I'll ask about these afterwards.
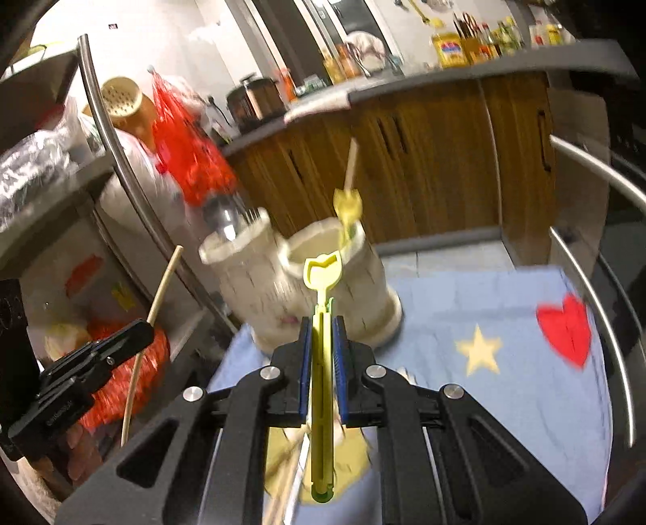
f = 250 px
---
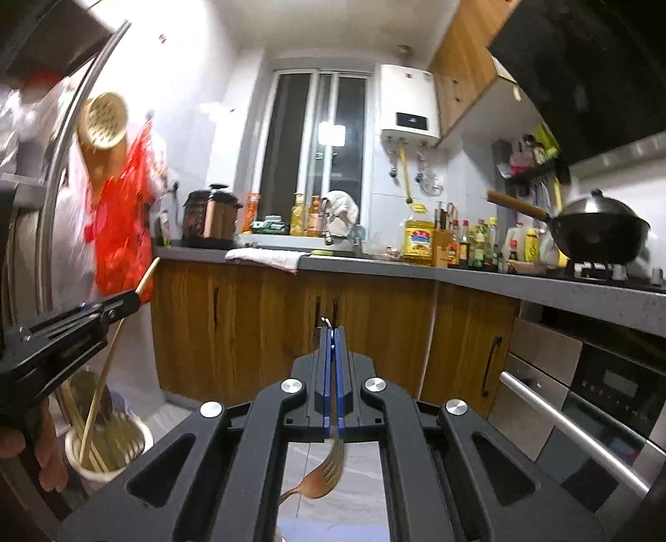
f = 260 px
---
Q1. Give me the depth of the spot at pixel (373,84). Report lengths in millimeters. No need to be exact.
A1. 1547

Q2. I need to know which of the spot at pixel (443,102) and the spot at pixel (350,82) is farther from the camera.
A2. spot at pixel (350,82)

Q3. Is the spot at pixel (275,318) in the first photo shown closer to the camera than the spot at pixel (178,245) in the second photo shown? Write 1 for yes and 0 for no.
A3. 1

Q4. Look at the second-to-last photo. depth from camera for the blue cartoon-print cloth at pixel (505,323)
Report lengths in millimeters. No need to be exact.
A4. 195

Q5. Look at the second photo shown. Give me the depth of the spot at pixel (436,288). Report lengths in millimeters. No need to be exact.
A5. 894

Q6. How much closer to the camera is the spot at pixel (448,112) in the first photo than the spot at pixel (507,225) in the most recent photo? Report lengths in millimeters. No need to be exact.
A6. 369

